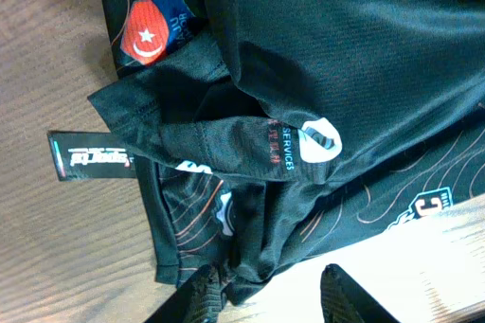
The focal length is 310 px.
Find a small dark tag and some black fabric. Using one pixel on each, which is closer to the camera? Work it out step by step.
Small dark tag: at (92, 156), depth ≈ 18.4 cm
Black fabric: at (433, 77), depth ≈ 15.7 cm
Compare the depths: 15.7 < 18.4
Answer: black fabric
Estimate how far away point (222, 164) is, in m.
0.151
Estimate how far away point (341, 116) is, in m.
0.165
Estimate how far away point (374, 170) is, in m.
0.200
